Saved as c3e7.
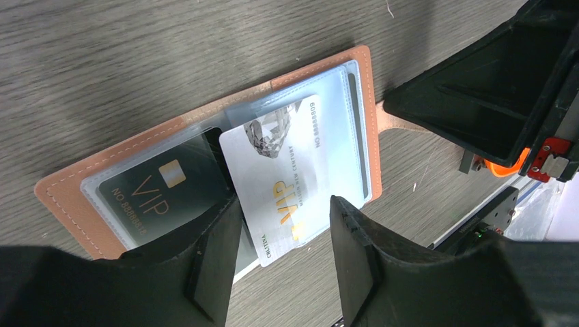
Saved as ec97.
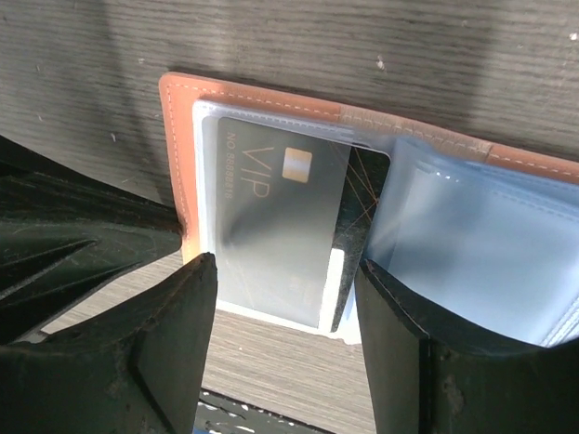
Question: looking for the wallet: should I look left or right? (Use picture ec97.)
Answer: right

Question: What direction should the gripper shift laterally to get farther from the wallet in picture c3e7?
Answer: right

